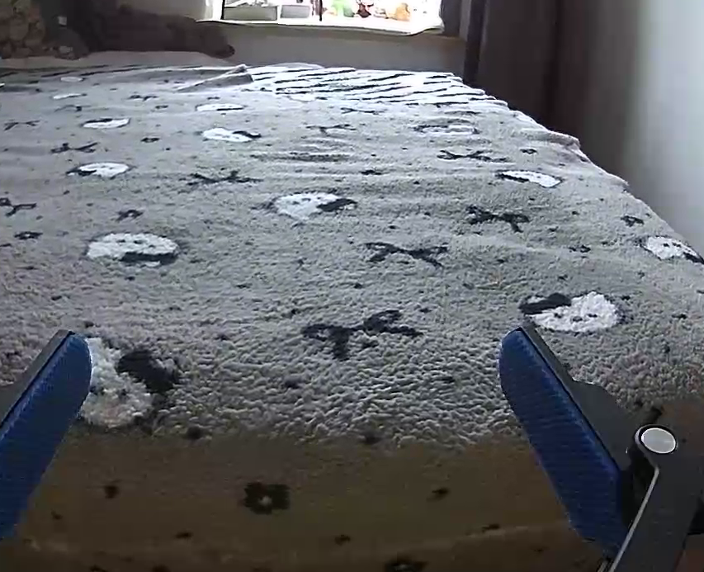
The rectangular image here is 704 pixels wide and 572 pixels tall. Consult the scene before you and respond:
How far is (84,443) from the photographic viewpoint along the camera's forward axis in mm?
287

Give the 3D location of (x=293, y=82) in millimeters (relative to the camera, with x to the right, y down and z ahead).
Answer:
(-150, -536, 1266)

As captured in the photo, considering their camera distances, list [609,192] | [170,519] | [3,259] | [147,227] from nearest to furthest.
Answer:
[170,519]
[3,259]
[147,227]
[609,192]

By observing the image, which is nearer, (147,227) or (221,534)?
(221,534)

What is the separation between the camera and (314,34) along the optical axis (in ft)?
5.71

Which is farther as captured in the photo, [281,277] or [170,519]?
[281,277]

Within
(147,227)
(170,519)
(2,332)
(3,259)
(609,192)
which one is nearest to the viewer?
(170,519)

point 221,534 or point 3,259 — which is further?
point 3,259

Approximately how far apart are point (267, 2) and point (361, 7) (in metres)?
0.71

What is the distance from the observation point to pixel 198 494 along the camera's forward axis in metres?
0.30

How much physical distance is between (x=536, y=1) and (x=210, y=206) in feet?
5.38

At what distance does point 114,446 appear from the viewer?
29.0cm

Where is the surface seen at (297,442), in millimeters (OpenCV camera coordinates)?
(-32, 99, 307)

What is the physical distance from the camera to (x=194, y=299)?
408 millimetres

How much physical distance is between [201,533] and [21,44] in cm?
189.4

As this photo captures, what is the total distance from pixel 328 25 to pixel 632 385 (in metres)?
1.80

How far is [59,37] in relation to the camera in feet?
4.90

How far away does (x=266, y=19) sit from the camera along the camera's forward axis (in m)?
1.84

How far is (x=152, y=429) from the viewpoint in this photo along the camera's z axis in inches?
11.71

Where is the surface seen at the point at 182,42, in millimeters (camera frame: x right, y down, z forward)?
(-615, -885, 1638)

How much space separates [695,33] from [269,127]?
1339mm

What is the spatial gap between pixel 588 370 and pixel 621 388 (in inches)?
1.24

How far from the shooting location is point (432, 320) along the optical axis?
0.40 metres
